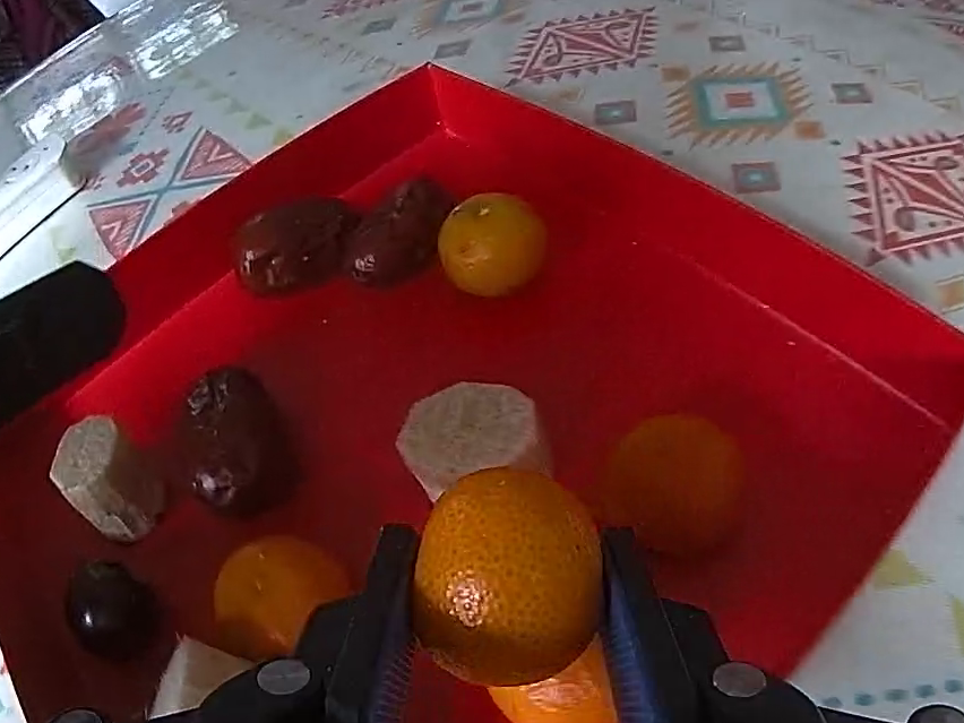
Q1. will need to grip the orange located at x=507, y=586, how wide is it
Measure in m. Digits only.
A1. 0.028

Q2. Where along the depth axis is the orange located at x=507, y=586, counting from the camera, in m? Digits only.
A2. 0.096

